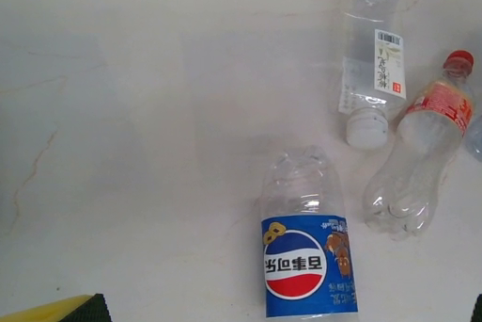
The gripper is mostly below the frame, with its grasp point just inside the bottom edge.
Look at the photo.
Gripper-frame vertical error to the white-cap bottle near 371,63 in cm? Return JSON. Use signs: + is up.
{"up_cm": 1.2}
What's the fingertip-to-target distance if the target is the Pepsi bottle near 307,280 in cm? Return JSON.
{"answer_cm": 18.9}
Determine the axial distance between the fingertips and the white-cap bottle near 371,63. [cm] Return JSON.
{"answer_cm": 32.2}
In the left-right direction, how far is the white-cap bottle near 371,63 from the fingers in cm? Return JSON. Use signs: + is right.
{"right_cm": 8.8}
